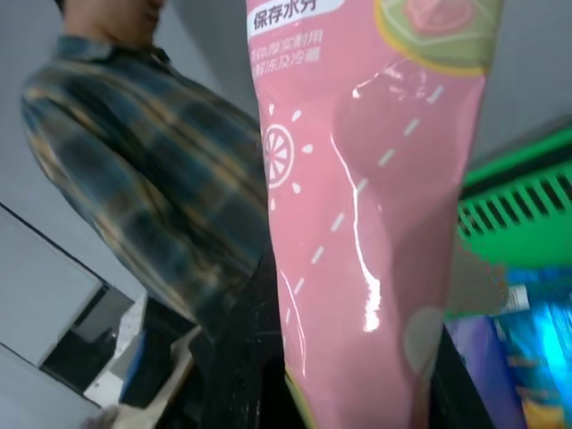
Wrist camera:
Point to a long pink carton, then give the depth in cm. Write 'unknown' for anything that's not in the picture.
<375, 178>, 5.4 centimetres

